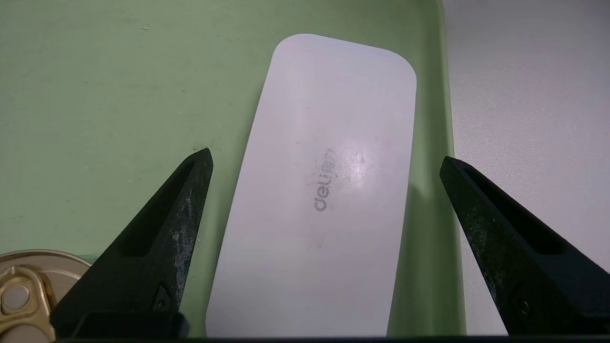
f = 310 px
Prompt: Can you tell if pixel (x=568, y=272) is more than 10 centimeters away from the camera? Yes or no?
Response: No.

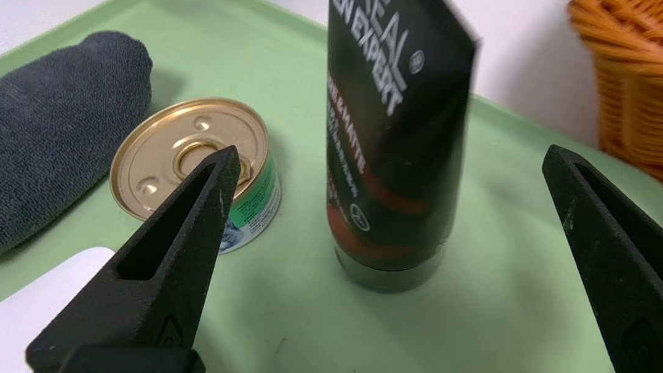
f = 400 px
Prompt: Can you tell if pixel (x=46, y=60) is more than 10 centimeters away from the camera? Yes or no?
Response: Yes.

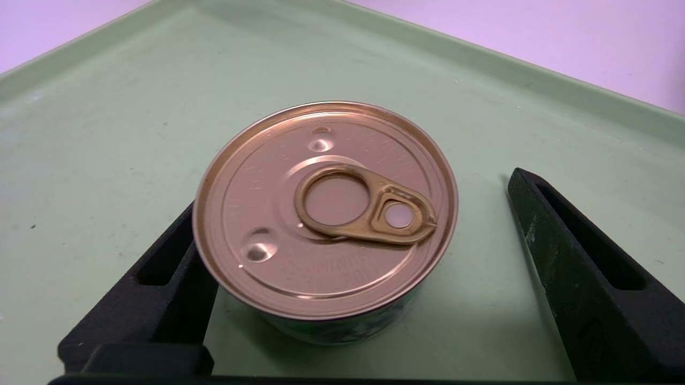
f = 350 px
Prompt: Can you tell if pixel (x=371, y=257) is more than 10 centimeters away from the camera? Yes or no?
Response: No.

